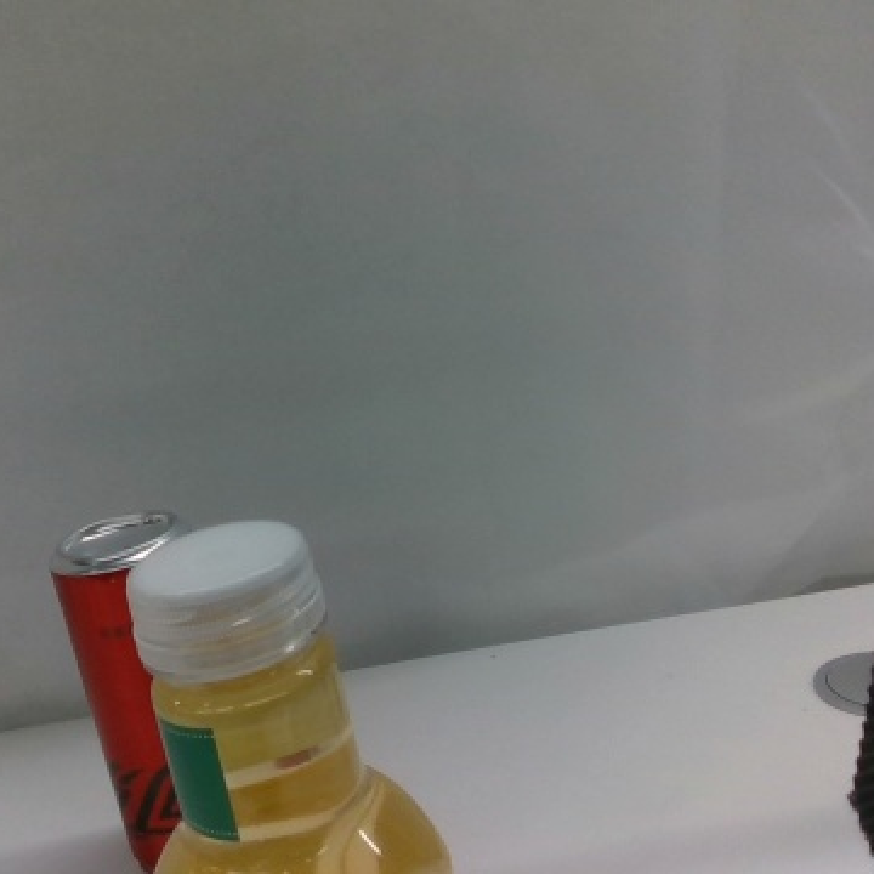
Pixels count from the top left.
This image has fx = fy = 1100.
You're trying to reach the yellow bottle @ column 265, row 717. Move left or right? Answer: left
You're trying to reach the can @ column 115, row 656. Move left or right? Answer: left
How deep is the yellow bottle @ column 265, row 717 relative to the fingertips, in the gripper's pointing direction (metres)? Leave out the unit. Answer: 0.084
